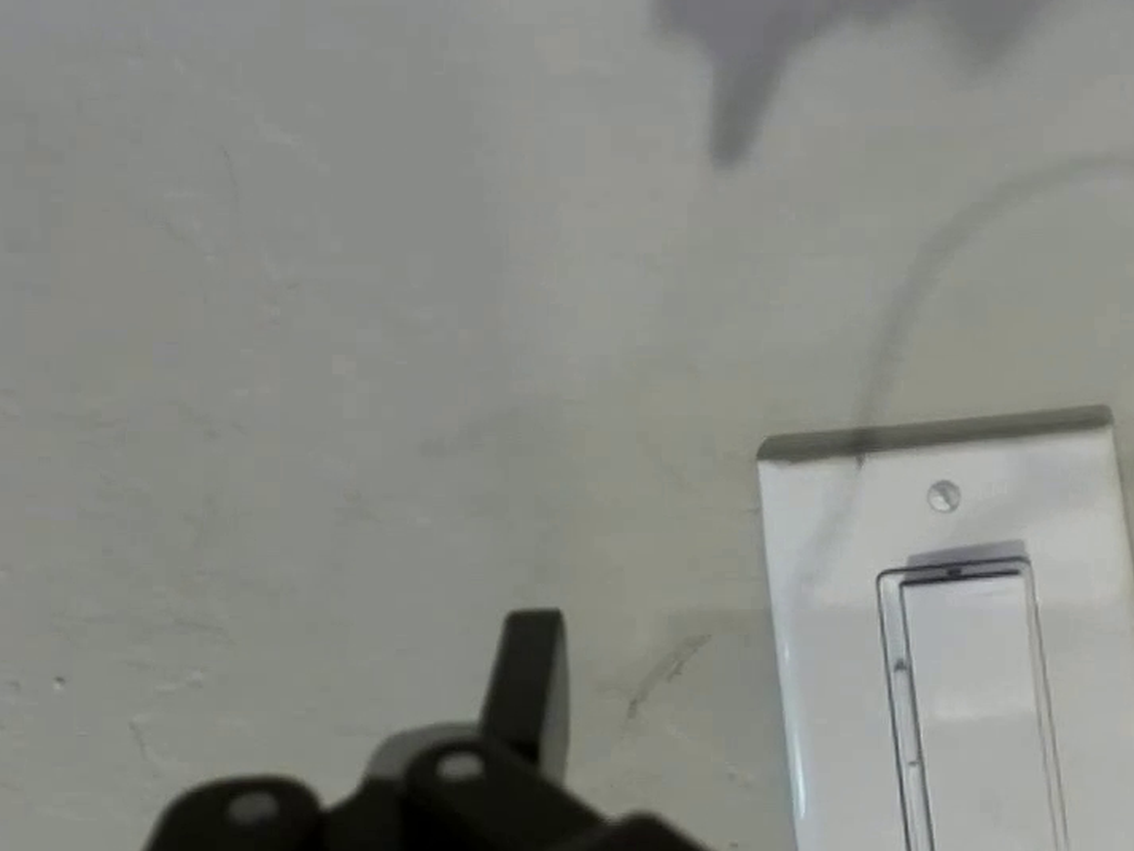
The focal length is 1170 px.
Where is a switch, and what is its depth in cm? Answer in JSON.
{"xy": [983, 781], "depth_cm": 24.6}
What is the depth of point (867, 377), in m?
0.258
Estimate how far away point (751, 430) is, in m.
0.259
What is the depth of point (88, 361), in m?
0.270
